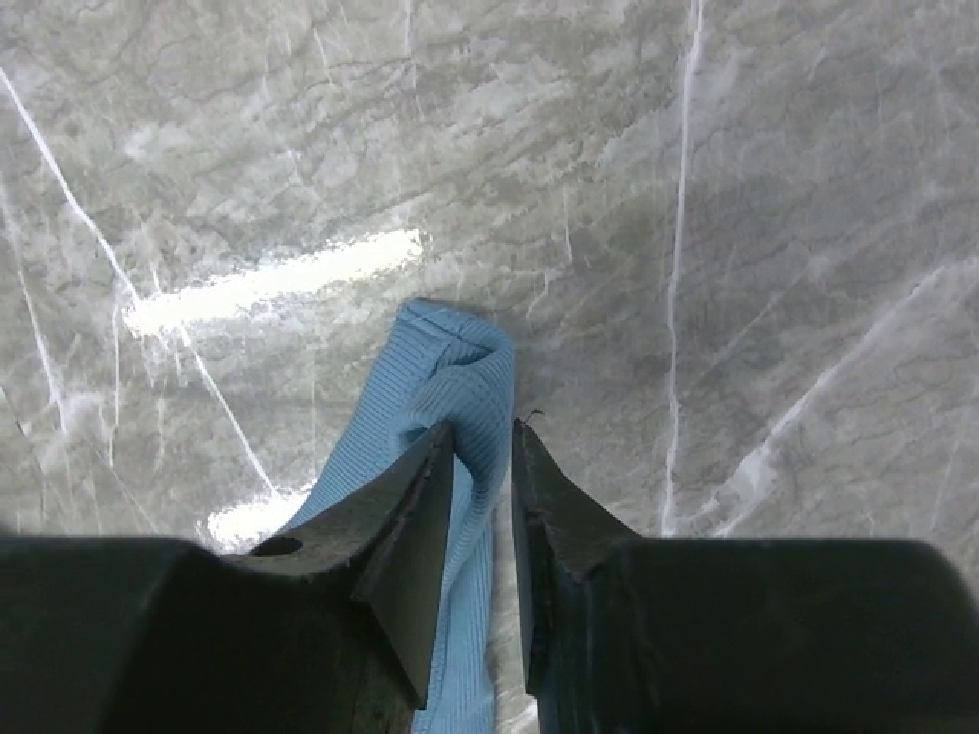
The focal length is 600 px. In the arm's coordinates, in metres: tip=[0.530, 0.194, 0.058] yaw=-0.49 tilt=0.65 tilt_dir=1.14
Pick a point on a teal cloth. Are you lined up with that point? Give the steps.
Teal cloth: pixel (444, 367)
Going straight down, the gripper lands at: (484, 421)
Offset right in the image ~ -0.013 m
Offset up in the image ~ 0.011 m
Image right, in the arm's axes = (cos(yaw), sin(yaw)) = (cos(-0.49), sin(-0.49)) = (0.882, -0.471)
Image up, in the arm's axes = (-sin(yaw), cos(yaw)) = (0.471, 0.882)
Move = offset right * image right + offset up * image up = -0.013 * (0.882, -0.471) + 0.011 * (0.471, 0.882) = (-0.006, 0.016) m
Goal = tip + move = (0.530, 0.194) + (-0.006, 0.016) = (0.524, 0.210) m
Distance to move = sqrt((-0.006)**2 + 0.016**2) = 0.017 m
Lined up (within 0.02 m)? 0.017 < 0.02, so yes
